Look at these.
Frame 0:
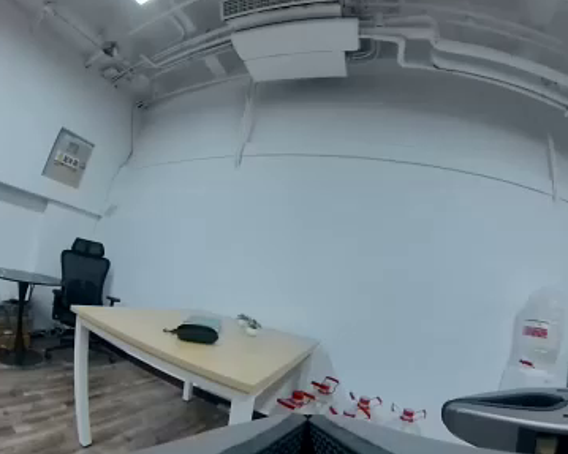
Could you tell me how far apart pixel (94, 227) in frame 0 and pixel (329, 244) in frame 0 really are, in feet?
9.3

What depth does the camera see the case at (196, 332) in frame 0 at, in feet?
2.7

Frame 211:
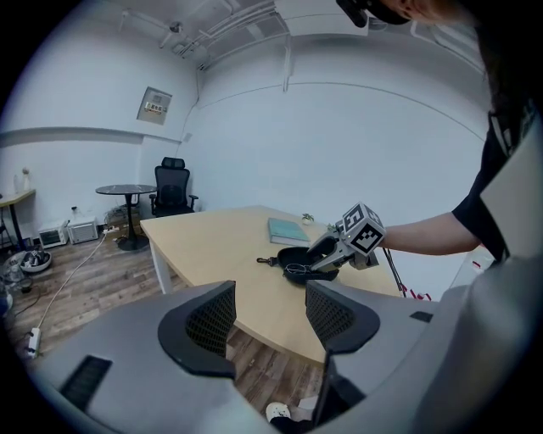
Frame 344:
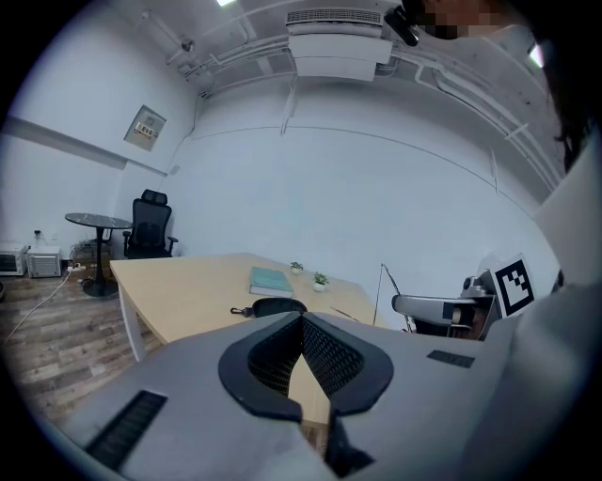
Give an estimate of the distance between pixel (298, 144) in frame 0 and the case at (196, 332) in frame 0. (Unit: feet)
5.7

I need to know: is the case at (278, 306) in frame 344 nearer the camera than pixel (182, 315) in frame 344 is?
No.

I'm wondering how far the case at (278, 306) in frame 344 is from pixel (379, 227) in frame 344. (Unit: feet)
3.4

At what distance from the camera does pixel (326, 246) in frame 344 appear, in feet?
3.9

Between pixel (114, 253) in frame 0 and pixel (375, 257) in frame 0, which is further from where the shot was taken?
pixel (114, 253) in frame 0

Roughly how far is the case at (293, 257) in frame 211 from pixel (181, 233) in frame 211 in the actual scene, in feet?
1.3

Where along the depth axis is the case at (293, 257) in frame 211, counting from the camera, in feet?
1.3

